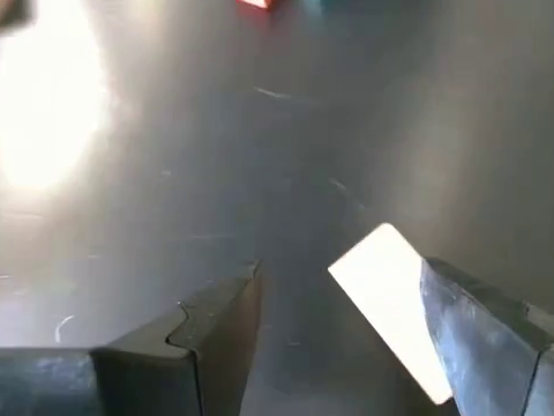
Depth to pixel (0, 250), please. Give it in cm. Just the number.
21.4
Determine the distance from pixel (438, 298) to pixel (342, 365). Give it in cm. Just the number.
7.2
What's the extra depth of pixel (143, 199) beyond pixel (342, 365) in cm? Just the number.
5.1
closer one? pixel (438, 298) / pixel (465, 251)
pixel (438, 298)
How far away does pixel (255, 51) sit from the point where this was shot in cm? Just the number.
20.9
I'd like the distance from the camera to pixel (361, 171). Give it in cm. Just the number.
17.0
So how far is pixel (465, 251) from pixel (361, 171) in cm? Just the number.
5.7
